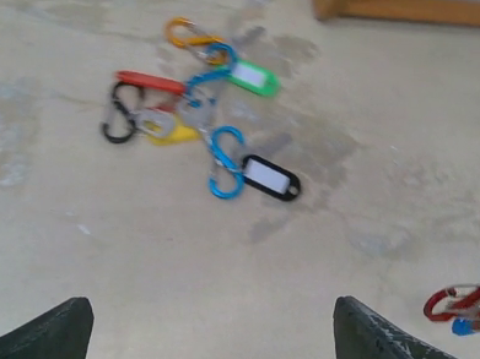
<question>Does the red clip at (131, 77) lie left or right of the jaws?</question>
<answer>That's left.</answer>
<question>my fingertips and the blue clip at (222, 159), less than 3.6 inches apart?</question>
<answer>No</answer>
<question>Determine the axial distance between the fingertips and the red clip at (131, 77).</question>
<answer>Looks like 211 millimetres.</answer>
